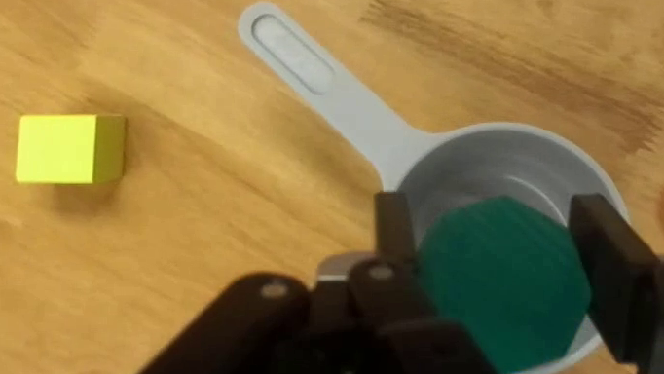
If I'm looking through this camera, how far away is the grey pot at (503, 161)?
254 millimeters
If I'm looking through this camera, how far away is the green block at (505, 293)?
153 millimeters
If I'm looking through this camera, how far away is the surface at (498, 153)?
251 millimeters
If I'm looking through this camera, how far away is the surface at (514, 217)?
160 millimeters
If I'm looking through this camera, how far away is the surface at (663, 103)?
291 millimeters
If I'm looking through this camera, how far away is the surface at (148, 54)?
329 millimeters
